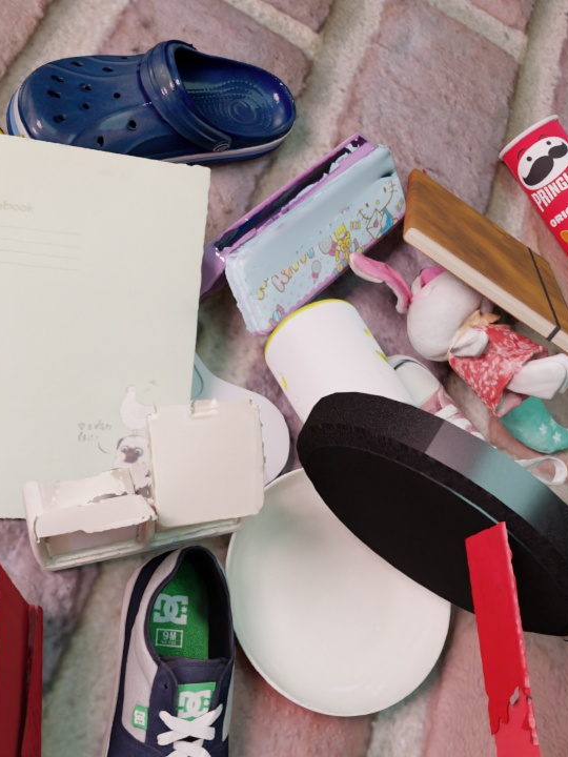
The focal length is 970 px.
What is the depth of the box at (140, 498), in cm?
58.1
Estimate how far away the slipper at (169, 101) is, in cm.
78.0
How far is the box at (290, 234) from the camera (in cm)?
79.1
